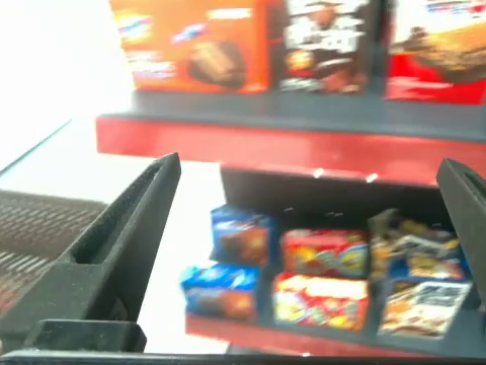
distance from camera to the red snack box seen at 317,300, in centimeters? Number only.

56

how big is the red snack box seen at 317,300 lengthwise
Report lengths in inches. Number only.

6

